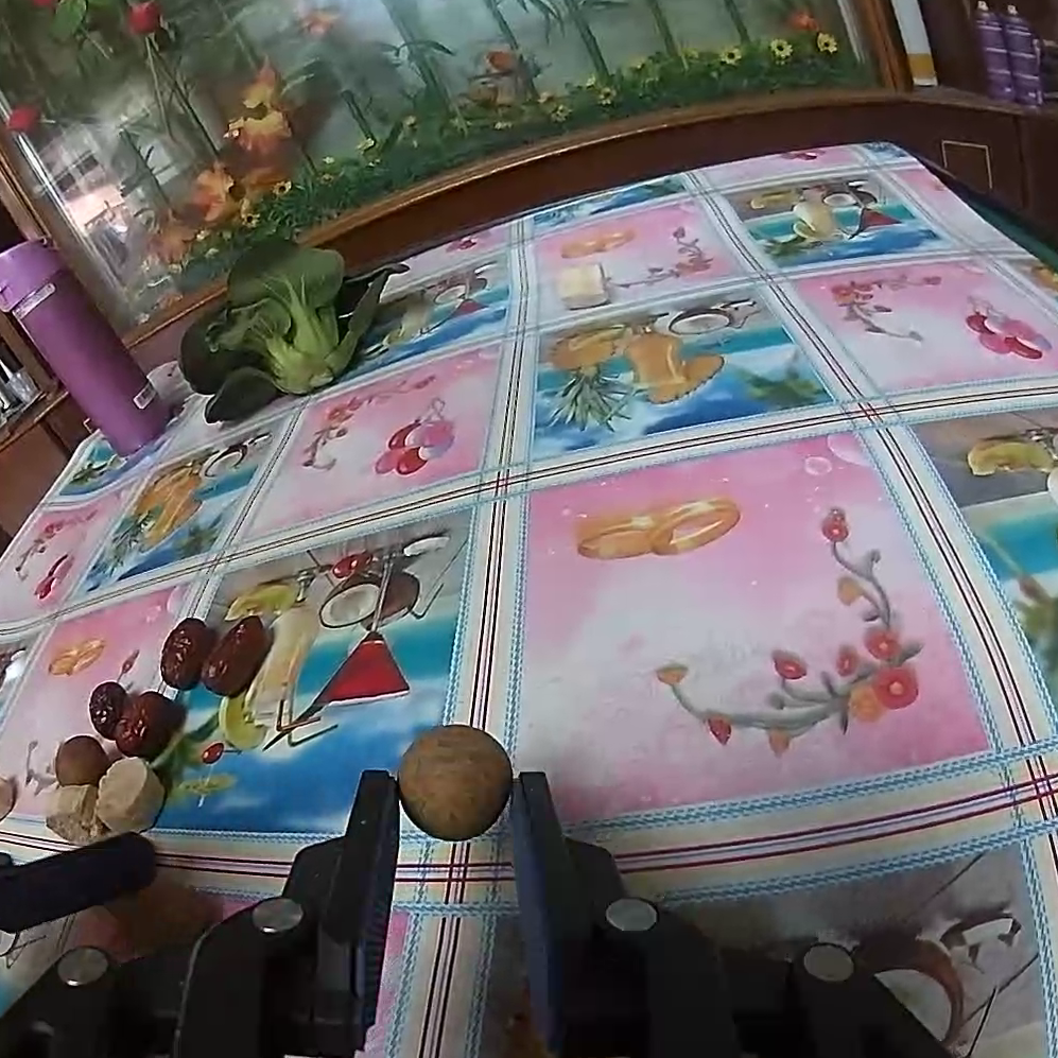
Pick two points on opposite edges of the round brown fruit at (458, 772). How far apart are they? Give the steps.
Real size ≈ 2.2 cm
Opposite edges: (422, 831), (484, 732)
Apparent size = √((484 − 422)² + (831 − 732)²) = 117 px
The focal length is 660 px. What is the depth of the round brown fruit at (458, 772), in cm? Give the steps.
Depth = focal length × real size ÷ apparent size = 660 × 2.2 ÷ 117 = 12.4 cm
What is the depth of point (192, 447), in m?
0.44
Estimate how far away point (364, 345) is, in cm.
43.4
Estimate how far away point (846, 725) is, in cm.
13.5
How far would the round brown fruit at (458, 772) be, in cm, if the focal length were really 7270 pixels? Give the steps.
Depth = focal length × real size ÷ apparent size = 7270 × 2.2 ÷ 117 = 136.7 cm
